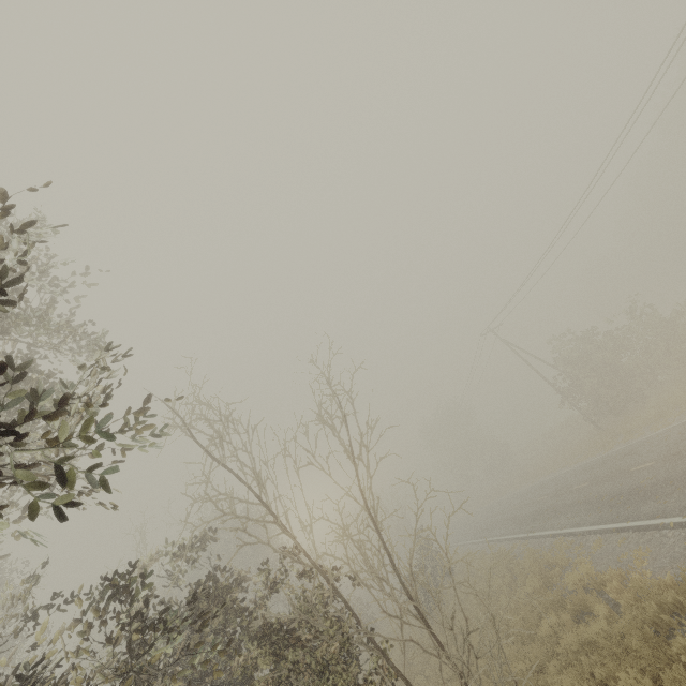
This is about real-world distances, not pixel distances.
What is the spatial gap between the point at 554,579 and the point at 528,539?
282 inches

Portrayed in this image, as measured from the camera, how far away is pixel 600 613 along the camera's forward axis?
27.7ft

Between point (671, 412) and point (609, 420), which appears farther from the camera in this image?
point (609, 420)

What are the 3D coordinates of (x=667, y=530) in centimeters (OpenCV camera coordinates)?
(922, 532, 975)

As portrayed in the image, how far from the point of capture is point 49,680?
4891mm

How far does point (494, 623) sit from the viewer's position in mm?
7047

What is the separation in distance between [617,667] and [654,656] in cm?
68

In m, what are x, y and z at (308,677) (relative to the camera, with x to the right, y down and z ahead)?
(-0.69, 6.59, 6.75)

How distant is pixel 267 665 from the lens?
6613 millimetres

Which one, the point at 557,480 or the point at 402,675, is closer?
the point at 402,675

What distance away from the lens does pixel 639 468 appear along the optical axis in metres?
14.4

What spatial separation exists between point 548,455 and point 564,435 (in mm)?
4683

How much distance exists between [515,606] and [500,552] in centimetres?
648

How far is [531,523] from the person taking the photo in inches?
789

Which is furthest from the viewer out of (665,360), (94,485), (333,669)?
(665,360)

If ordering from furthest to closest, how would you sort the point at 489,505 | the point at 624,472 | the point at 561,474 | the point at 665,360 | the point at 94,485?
the point at 489,505 > the point at 561,474 > the point at 665,360 > the point at 624,472 > the point at 94,485

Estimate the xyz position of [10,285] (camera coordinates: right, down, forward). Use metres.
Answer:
(-2.55, -0.44, 2.63)

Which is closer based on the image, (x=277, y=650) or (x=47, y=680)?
(x=47, y=680)

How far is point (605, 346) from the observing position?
2595 cm

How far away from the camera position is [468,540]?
101 ft

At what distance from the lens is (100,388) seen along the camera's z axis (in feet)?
12.0

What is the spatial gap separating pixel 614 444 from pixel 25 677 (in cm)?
2761
